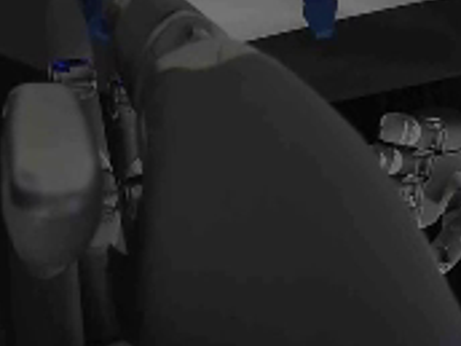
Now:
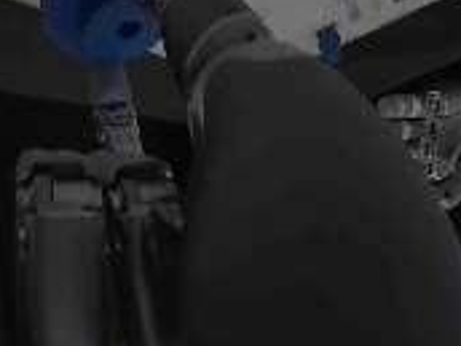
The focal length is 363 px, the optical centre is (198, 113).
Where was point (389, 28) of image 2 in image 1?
[384, 17]
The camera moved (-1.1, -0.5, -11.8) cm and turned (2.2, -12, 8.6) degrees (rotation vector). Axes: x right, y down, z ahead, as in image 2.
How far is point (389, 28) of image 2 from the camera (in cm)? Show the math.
Same point in image 1: (384, 17)
Lens distortion: too large to triangulate
Depth by eye ~ 35.2 cm
